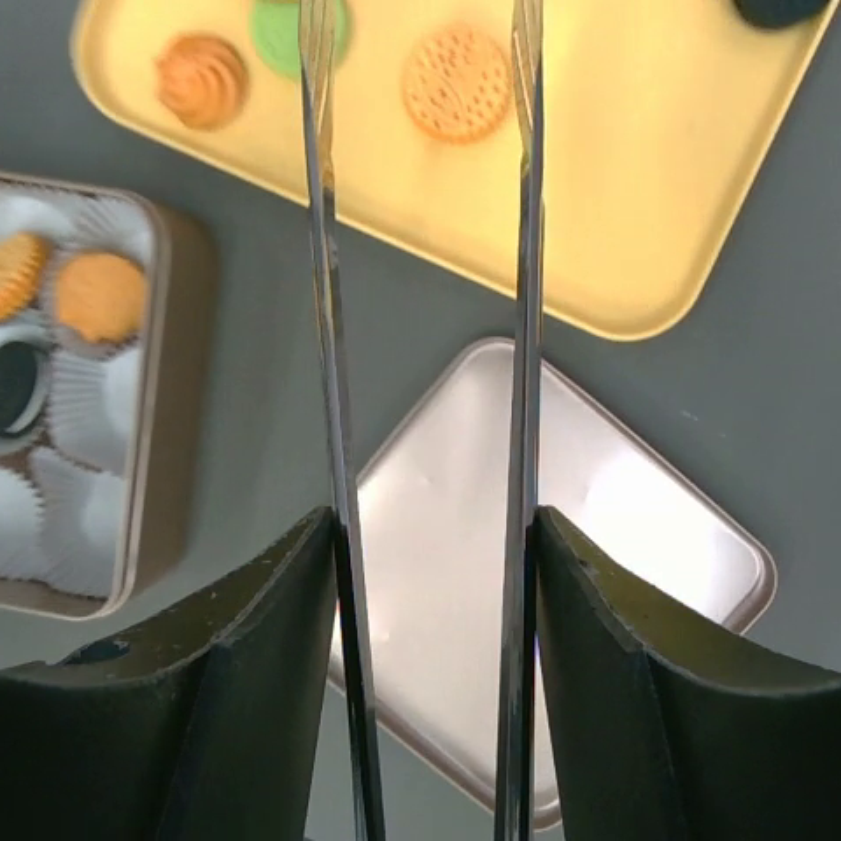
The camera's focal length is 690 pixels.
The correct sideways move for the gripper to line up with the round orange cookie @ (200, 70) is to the left.
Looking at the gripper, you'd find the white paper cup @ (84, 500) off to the left in this shot.
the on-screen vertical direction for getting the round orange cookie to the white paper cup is down
